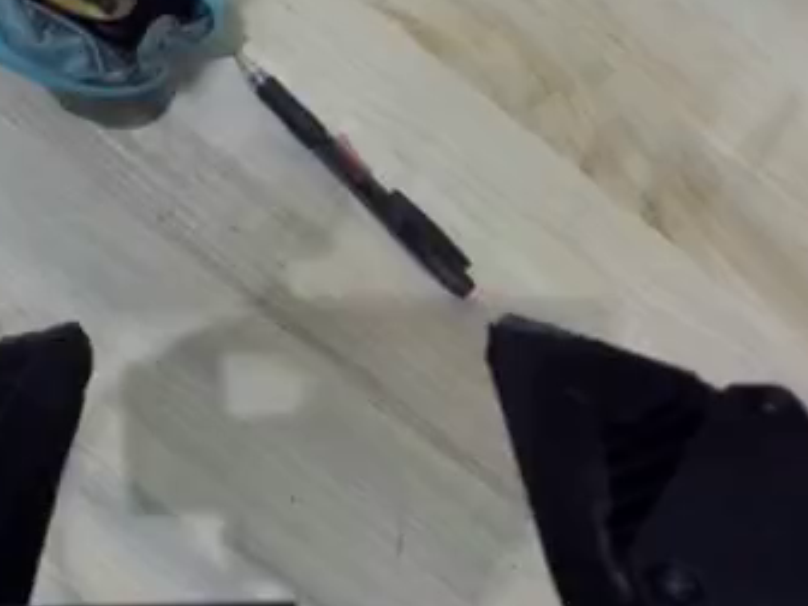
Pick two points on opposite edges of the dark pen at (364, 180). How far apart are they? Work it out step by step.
True size ≈ 14.4 cm
Edges: (238, 54), (473, 289)
Apparent size = √((473 − 238)² + (289 − 54)²) = 332 px
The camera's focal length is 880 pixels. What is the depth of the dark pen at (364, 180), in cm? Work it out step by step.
Distance from the camera = focal length × true size ÷ apparent size = 880 × 14.4 ÷ 332 = 38.2 cm
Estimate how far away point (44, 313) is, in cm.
38.0
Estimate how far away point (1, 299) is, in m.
0.38
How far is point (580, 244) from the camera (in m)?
0.39
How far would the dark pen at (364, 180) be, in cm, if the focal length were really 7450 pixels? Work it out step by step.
Distance from the camera = focal length × true size ÷ apparent size = 7450 × 14.4 ÷ 332 = 323.1 cm
